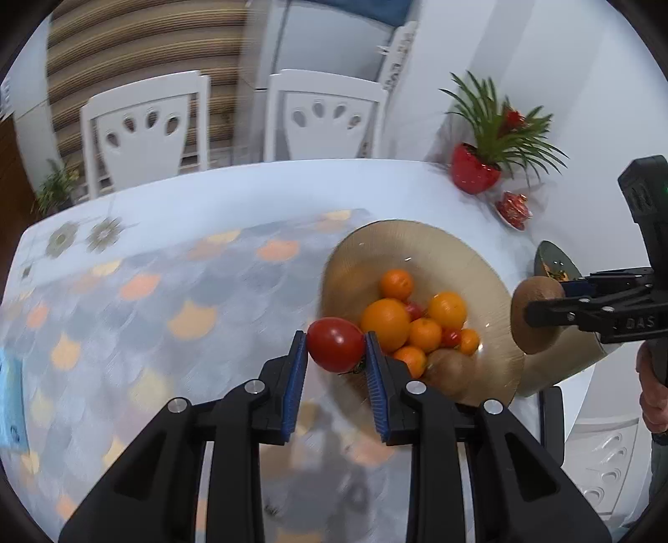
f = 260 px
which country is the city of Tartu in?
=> Estonia
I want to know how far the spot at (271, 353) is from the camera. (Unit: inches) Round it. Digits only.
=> 10
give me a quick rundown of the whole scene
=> A white table partly covered by a scale-patterned cloth holds a large bowl of round produce, with a black gripper in front gripping a red item. Another black gripper comes in from the right holding a brown round item. White chairs and a striped covering are in the background, and a leafy plant in a red pot sits at the table's far edge.
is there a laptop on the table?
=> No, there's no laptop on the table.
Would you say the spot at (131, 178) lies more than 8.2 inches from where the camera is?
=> yep
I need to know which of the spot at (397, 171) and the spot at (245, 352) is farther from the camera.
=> spot at (397, 171)
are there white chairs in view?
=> Yes, there are white chairs around the table.
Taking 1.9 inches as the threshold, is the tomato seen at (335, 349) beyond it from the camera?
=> yep
